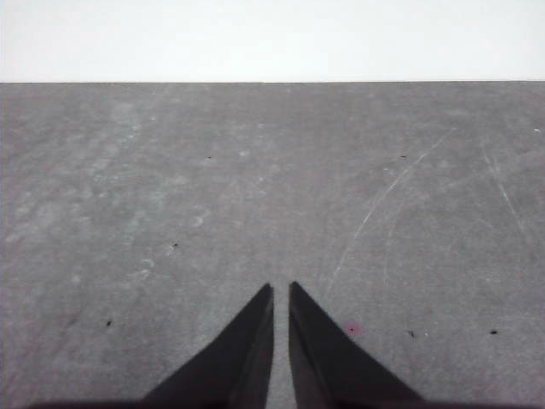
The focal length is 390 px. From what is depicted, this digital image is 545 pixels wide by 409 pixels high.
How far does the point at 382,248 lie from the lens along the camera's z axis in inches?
12.46

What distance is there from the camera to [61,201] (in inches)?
15.02

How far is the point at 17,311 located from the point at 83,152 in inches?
9.80

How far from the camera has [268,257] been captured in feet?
1.017

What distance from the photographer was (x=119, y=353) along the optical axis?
0.787 feet

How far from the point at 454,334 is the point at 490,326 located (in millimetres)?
27

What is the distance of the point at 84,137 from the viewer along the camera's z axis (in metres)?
0.506

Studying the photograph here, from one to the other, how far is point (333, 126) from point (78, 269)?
1.178ft

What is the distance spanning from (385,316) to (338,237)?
0.283ft

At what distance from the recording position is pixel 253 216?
0.357 m

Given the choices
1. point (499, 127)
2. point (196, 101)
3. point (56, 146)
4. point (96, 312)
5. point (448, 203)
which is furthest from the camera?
point (196, 101)

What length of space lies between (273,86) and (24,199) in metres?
0.426

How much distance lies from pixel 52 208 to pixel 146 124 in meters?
0.207

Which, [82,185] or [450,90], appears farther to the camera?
[450,90]

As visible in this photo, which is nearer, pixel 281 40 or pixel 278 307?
pixel 278 307

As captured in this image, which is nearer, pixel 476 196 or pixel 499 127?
pixel 476 196

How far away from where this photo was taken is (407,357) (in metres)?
0.234

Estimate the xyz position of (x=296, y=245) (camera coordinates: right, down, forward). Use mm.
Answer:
(20, 34, 322)

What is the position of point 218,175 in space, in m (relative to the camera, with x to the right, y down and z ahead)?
(-0.058, -0.031, 0.420)

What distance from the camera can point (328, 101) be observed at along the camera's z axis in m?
0.608

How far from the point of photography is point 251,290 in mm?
281

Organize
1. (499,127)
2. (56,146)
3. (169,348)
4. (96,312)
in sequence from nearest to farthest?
(169,348) < (96,312) < (56,146) < (499,127)

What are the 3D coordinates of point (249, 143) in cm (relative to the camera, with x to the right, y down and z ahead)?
(-2.9, -7.6, 48.6)
